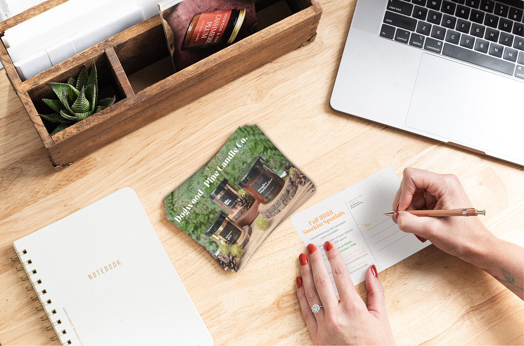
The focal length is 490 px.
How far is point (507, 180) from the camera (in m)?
0.645
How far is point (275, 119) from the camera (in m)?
0.629
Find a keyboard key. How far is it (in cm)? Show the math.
Position in the image: (478, 58)
Edge pixels: (444, 48), (514, 69)
Apparent size = sqrt((514 - 444)^2 + (69 - 48)^2) = 73 px
Actual size: about 9.5 cm
Depth = focal length * actual size / apparent size = 490 * 9.5 / 73 = 63.8 cm
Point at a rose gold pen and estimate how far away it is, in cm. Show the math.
Position in the image: (445, 212)
Edge pixels: (384, 213), (485, 212)
Apparent size = sqrt((485 - 384)^2 + (213 - 212)^2) = 101 px
Actual size: about 12.0 cm
Depth = focal length * actual size / apparent size = 490 * 12.0 / 101 = 58.2 cm
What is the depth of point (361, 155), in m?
0.635
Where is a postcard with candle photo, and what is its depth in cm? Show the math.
Position in the image: (238, 197)
Edge pixels: (193, 238), (283, 156)
Apparent size = sqrt((283 - 193)^2 + (238 - 156)^2) = 122 px
Actual size: about 15.3 cm
Depth = focal length * actual size / apparent size = 490 * 15.3 / 122 = 61.5 cm
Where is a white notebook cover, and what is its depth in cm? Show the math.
Position in the image: (111, 278)
Edge pixels: (40, 230), (212, 343)
Apparent size = sqrt((212 - 40)^2 + (343 - 230)^2) = 206 px
Actual size: about 24.5 cm
Depth = focal length * actual size / apparent size = 490 * 24.5 / 206 = 58.3 cm
